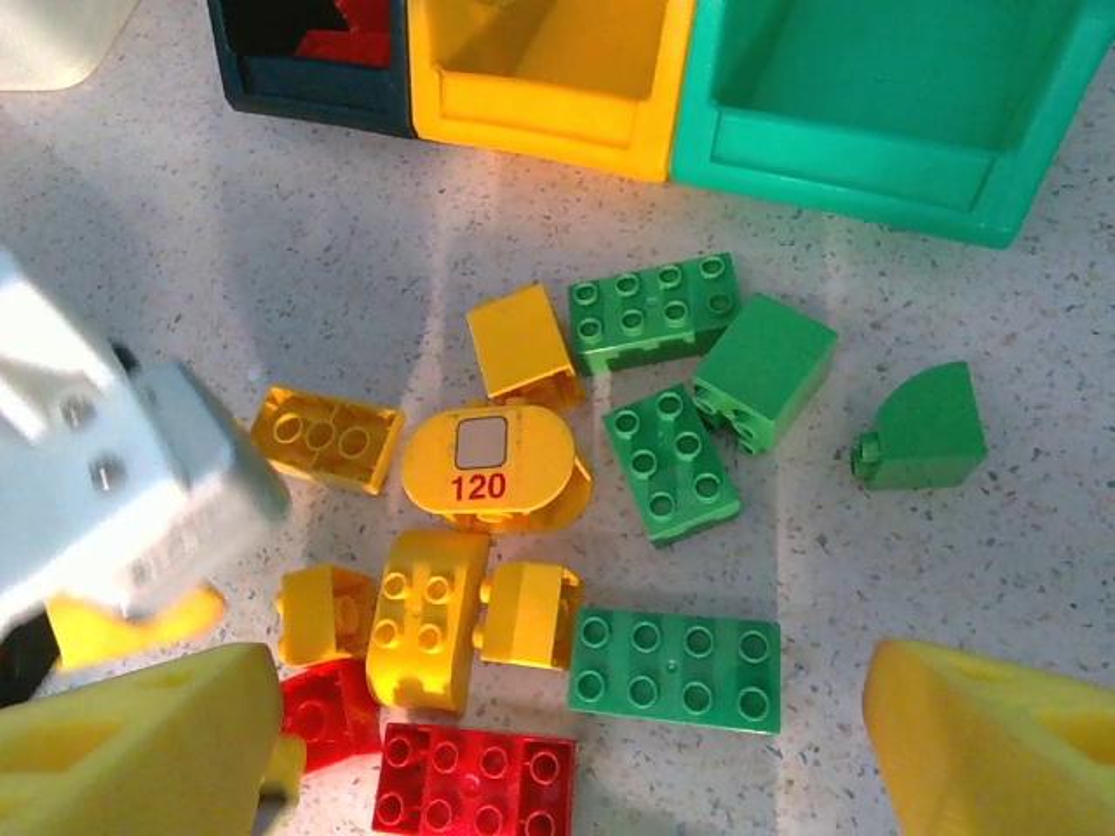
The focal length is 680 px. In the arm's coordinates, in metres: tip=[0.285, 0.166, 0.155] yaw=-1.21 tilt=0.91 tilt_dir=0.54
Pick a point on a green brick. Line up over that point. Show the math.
Green brick: at (675, 669)
Spot straight below the gripper: (665, 710)
Offset right in the image ≈ 0.003 m
Offset up in the image ≈ 0.012 m
Image right, in the arm's axes = (cos(yaw), sin(yaw)) = (cos(-1.21), sin(-1.21)) = (0.353, -0.936)
Image up, in the arm's axes = (-sin(yaw), cos(yaw)) = (0.936, 0.353)
Move = offset right · image right + offset up · image up = 0.003 · (0.353, -0.936) + 0.012 · (0.936, 0.353) = (0.012, 0.001) m
New position = tip + move = (0.285, 0.166) + (0.012, 0.001) = (0.297, 0.167) m
Distance to move = √(0.012² + 0.001²) = 0.012 m
Lined up already (within 0.02 m)? 0.012 < 0.02, so yes
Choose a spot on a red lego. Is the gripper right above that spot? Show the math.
Red lego: at (450, 782)
Spot straight below the gripper: (665, 710)
Offset right in the image ≈ -0.069 m
Offset up in the image ≈ -0.020 m
Image right, in the arm's axes = (cos(yaw), sin(yaw)) = (cos(-1.21), sin(-1.21)) = (0.353, -0.936)
Image up, in the arm's axes = (-sin(yaw), cos(yaw)) = (0.936, 0.353)
Move = offset right · image right + offset up · image up = -0.069 · (0.353, -0.936) + (-0.020) · (0.936, 0.353) = (-0.043, 0.058) m
New position = tip + move = (0.285, 0.166) + (-0.043, 0.058) = (0.242, 0.224) m
Distance to move = √((-0.043)² + 0.058²) = 0.072 m
Lined up (within 0.02 m)? 0.072 ≥ 0.02, so no
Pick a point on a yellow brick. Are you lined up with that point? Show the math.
Yellow brick: at (427, 608)
Spot straight below the gripper: (665, 710)
Offset right in the image ≈ -0.079 m
Offset up in the image ≈ 0.033 m
Image right, in the arm's axes = (cos(yaw), sin(yaw)) = (cos(-1.21), sin(-1.21)) = (0.353, -0.936)
Image up, in the arm's axes = (-sin(yaw), cos(yaw)) = (0.936, 0.353)
Move = offset right · image right + offset up · image up = -0.079 · (0.353, -0.936) + 0.033 · (0.936, 0.353) = (0.003, 0.086) m
New position = tip + move = (0.285, 0.166) + (0.003, 0.086) = (0.288, 0.252) m
Distance to move = √(0.003² + 0.086²) = 0.086 m
Lined up (within 0.02 m)? 0.086 ≥ 0.02, so no
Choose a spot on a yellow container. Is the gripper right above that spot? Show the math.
Yellow container: at (551, 86)
Spot straight below the gripper: (665, 710)
Offset right in the image ≈ -0.026 m
Offset up in the image ≈ 0.230 m
Image right, in the arm's axes = (cos(yaw), sin(yaw)) = (cos(-1.21), sin(-1.21)) = (0.353, -0.936)
Image up, in the arm's axes = (-sin(yaw), cos(yaw)) = (0.936, 0.353)
Move = offset right · image right + offset up · image up = -0.026 · (0.353, -0.936) + 0.230 · (0.936, 0.353) = (0.206, 0.106) m
New position = tip + move = (0.285, 0.166) + (0.206, 0.106) = (0.491, 0.272) m
Distance to move = √(0.206² + 0.106²) = 0.232 m
Lined up (within 0.02 m)? 0.232 ≥ 0.02, so no
